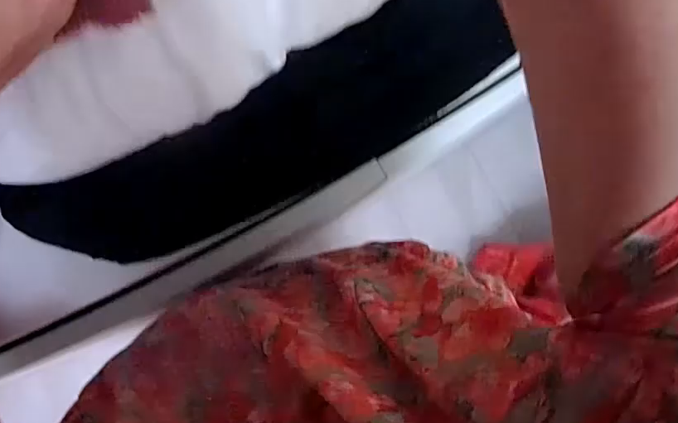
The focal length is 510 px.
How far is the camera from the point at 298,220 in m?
0.40

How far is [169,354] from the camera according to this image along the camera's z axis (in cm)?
29.0

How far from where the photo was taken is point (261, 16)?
0.25 meters

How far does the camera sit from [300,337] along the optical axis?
0.773 ft

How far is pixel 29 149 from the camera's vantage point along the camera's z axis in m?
0.23

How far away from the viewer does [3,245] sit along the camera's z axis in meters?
0.29

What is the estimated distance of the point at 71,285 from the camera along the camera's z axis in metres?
0.30

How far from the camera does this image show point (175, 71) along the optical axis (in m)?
0.24
